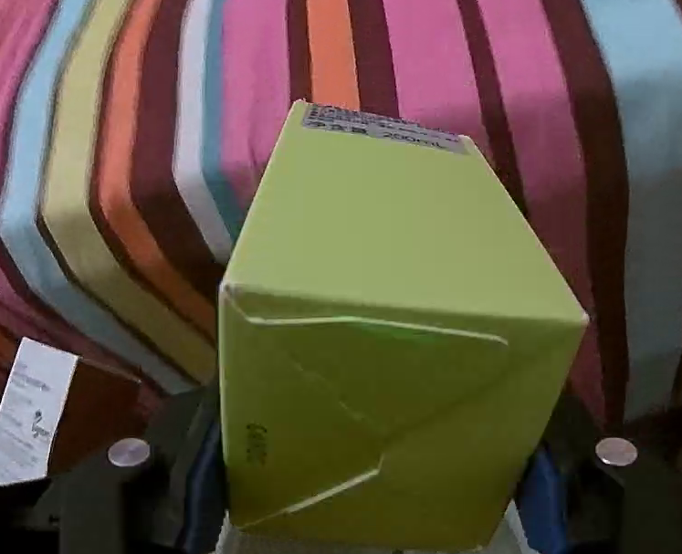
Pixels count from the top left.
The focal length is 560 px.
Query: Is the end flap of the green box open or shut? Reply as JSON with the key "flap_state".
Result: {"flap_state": "shut"}
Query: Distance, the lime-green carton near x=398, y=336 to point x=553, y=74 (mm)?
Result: 118
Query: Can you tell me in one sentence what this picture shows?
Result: A lime-green box is held between the dark jaws of a gripper in front of a multicolored striped cloth, with a smaller white and brown box lying at the left.
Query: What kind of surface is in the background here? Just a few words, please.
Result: Colorful striped fabric
